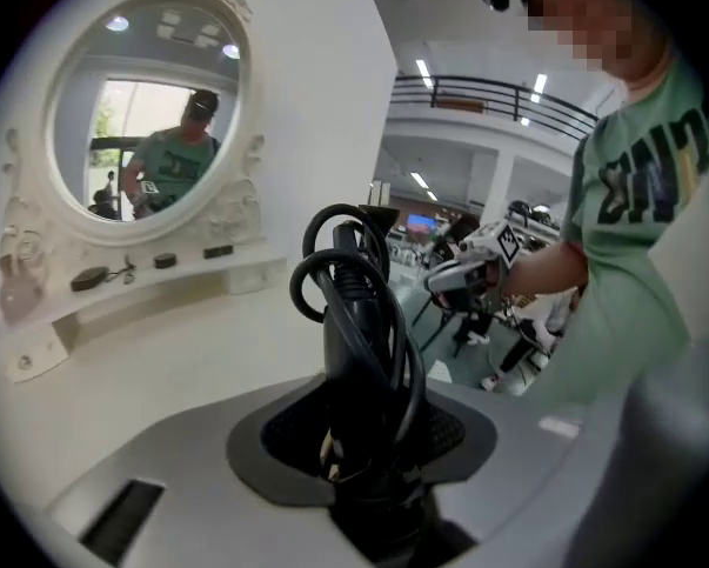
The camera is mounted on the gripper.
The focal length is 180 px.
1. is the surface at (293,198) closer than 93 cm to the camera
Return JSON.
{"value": true}
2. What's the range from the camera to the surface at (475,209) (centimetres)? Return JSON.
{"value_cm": 440.5}
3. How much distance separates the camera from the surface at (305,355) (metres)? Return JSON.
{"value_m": 0.305}
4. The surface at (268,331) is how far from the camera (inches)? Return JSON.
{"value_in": 13.2}
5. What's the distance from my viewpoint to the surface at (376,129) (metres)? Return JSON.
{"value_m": 0.774}
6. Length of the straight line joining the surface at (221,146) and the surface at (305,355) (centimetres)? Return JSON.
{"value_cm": 54.4}
